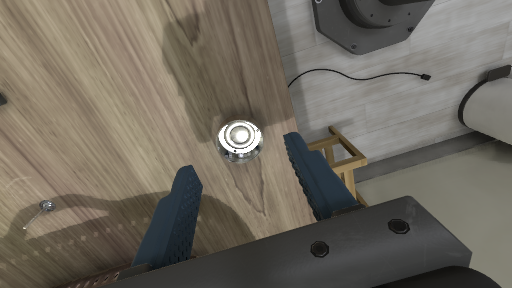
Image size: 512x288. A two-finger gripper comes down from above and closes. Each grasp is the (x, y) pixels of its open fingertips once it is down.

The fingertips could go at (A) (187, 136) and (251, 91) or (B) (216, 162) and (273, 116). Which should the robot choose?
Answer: B

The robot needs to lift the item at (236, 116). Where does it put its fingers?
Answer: [[202, 139], [275, 133]]

